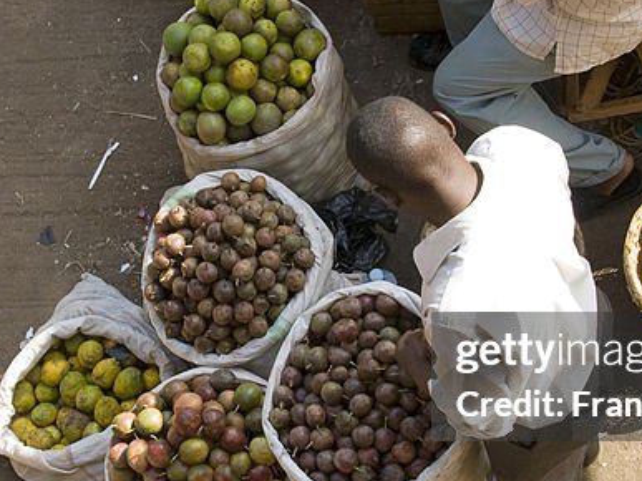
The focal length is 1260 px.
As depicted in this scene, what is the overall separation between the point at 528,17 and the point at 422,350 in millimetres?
1293

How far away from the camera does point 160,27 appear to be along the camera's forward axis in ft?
18.0

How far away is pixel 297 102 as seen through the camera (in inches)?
179

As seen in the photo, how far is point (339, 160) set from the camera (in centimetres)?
483

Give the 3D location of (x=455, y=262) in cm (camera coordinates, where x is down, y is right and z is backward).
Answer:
(5, 33, -310)

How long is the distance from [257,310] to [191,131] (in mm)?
767

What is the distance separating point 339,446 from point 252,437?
39 centimetres

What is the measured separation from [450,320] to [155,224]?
163 centimetres

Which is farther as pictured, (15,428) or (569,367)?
(15,428)

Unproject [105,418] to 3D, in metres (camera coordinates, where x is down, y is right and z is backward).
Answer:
(0.64, -0.78, -4.52)

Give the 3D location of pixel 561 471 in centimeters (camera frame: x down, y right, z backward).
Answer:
(71, 74, -395)

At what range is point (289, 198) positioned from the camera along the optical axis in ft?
14.5

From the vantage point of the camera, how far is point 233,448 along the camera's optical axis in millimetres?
4055

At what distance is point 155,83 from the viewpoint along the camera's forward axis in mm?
5375

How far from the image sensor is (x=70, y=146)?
530 cm

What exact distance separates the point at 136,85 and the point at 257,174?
3.97 ft

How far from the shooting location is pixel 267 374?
4454mm

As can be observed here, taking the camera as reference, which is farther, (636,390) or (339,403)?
(636,390)

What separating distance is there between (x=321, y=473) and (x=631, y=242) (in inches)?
55.6

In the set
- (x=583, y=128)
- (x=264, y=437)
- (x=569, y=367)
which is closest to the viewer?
(x=569, y=367)

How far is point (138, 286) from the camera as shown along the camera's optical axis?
501 cm

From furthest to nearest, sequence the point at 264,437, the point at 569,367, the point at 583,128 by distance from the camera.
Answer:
the point at 583,128 → the point at 264,437 → the point at 569,367

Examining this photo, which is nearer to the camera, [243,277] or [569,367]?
[569,367]
